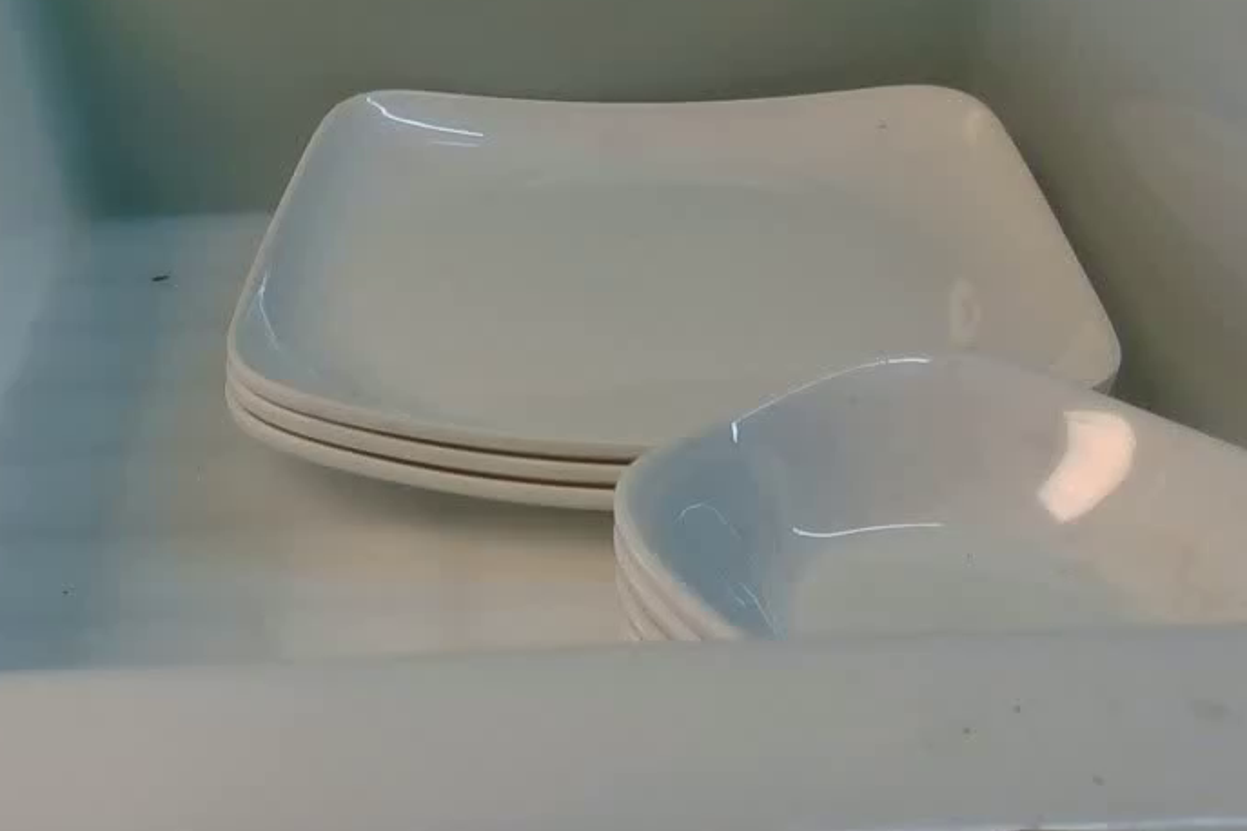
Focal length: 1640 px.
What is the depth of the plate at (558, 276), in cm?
45.5
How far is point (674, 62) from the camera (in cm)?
58.2
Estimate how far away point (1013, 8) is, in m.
0.558
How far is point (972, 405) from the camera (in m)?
0.352
